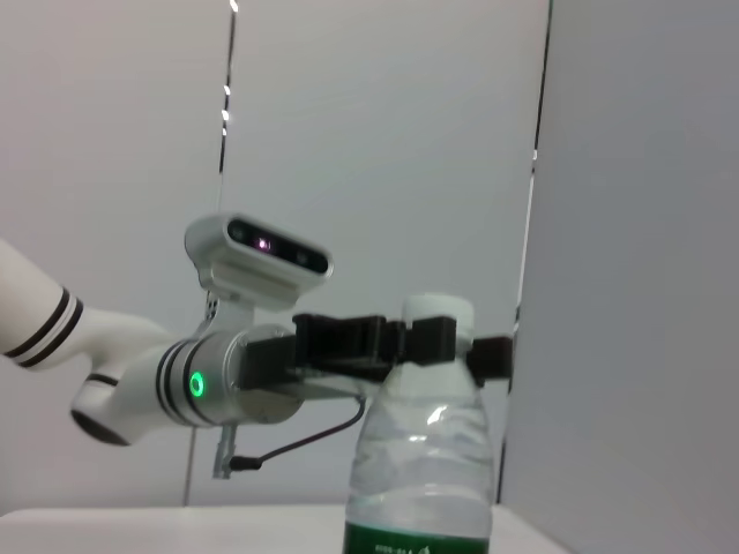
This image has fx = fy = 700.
Q: Where along the depth axis is the spot at pixel x=588, y=227, counting from the camera, in metres? Digits only.
A: 0.810
Q: Is the camera more than 0.6 metres away from the spot at pixel x=142, y=507?
A: Yes
Q: Would the spot at pixel x=29, y=29 be farther from the viewpoint than the spot at pixel x=428, y=226?
A: No
Q: The spot at pixel x=560, y=329 is how far from the camera, in metres? Digits only.
A: 0.842
Q: Give an estimate of the distance between the spot at pixel x=461, y=117 and the spot at pixel x=588, y=227. Use metres. Digits only.
A: 0.219
